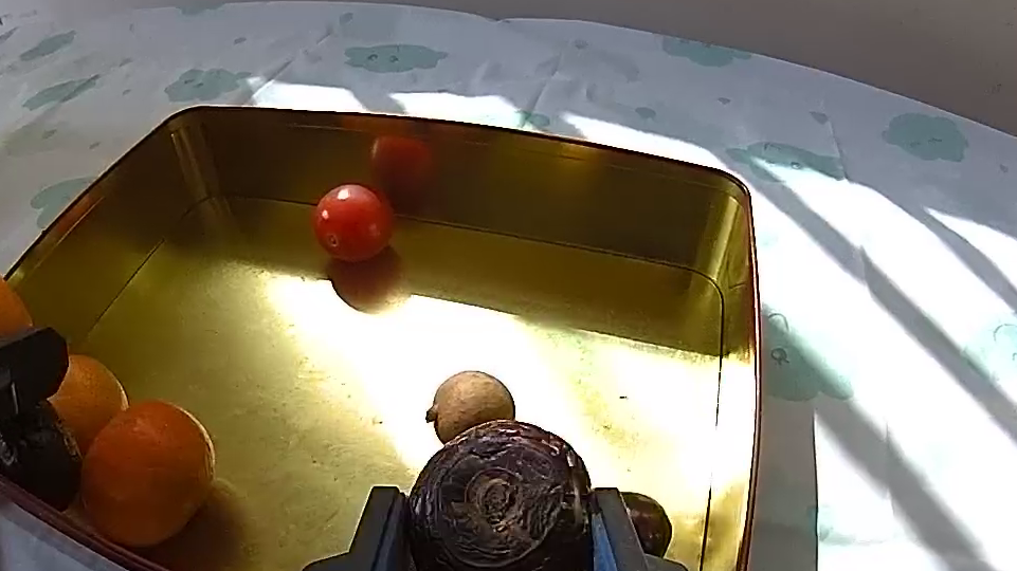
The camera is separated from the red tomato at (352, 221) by 23.3 cm.
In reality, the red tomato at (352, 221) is 3.0 cm wide.
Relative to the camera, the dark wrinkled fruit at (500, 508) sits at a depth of 10.8 cm.
